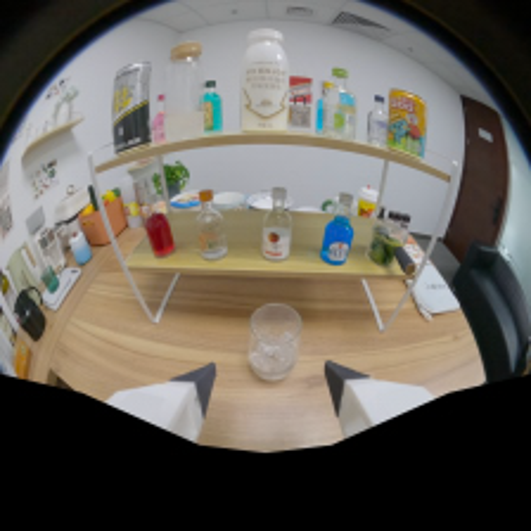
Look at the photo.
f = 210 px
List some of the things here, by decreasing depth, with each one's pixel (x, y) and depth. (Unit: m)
green plant: [176, 174]; 1.271 m
two-tier wooden shelf rack: [245, 228]; 0.365 m
clear glass cup: [276, 328]; 0.294 m
red liquid bottle: [160, 235]; 0.271 m
blue liquid bottle: [337, 238]; 0.256 m
clear glass bottle: [209, 224]; 0.254 m
clear glass bottle: [278, 224]; 0.253 m
glass jar: [387, 235]; 0.251 m
clear glass bottle: [160, 124]; 0.246 m
clear glass bottle: [214, 105]; 0.238 m
clear glass bottle: [378, 119]; 0.221 m
clear glass bottle: [340, 103]; 0.154 m

